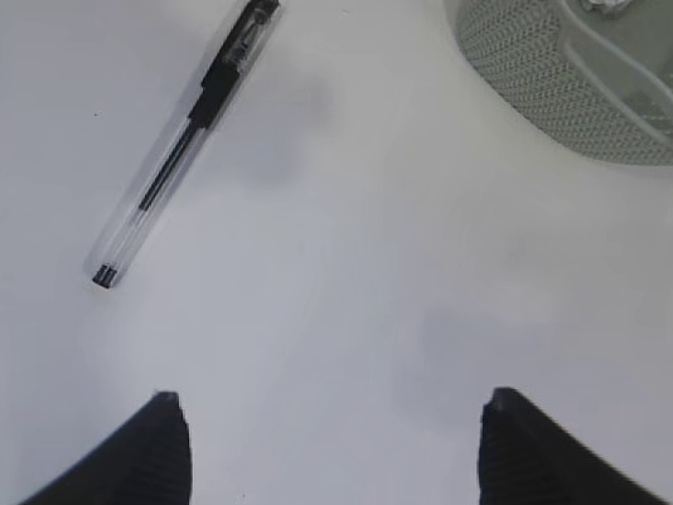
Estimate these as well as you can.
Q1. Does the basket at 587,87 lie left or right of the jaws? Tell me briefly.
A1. Right, as far as I can tell.

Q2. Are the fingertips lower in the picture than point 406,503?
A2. No.

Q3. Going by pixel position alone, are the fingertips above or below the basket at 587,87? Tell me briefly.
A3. The fingertips appear below the basket at 587,87 in the camera image.

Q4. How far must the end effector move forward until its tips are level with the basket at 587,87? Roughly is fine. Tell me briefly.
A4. 17 centimetres or so.

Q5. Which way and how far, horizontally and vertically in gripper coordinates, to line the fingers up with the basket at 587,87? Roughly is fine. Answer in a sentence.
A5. The gripper should go 11 centimetres right and 4 centimetres up.

